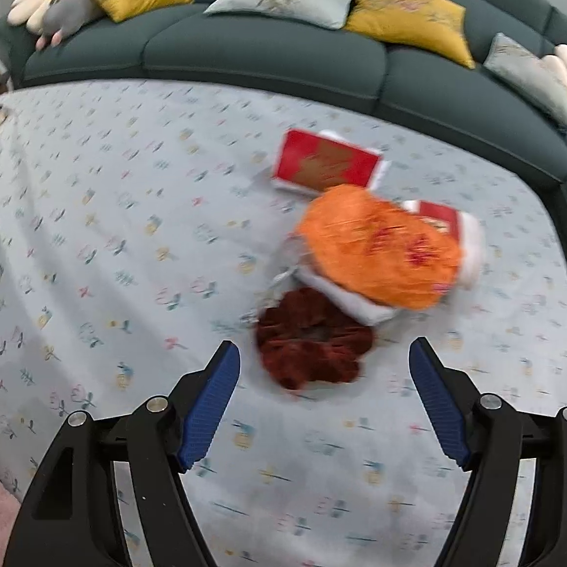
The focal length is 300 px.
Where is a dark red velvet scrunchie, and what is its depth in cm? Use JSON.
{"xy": [314, 338], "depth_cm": 21.3}
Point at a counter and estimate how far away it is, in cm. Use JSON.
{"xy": [76, 238], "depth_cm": 21.7}
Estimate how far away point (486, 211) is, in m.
0.349
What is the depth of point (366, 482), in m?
0.173
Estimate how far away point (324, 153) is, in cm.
27.0
